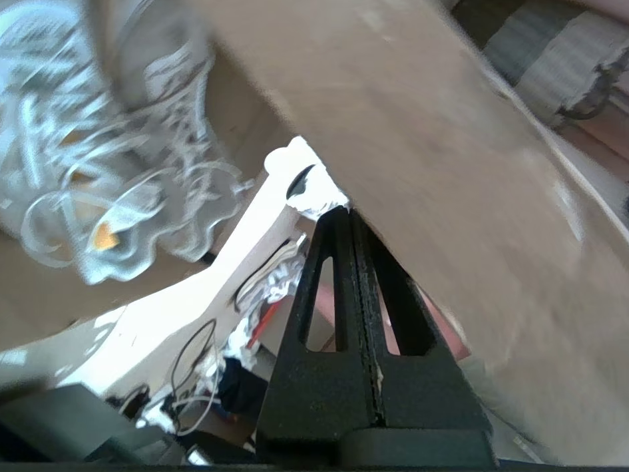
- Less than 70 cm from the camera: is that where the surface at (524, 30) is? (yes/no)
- No.
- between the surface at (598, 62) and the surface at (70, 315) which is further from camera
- The surface at (598, 62).
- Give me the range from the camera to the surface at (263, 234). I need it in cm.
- 102.3 cm, roughly.
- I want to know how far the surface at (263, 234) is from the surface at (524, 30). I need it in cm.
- Looks like 74.5 cm.
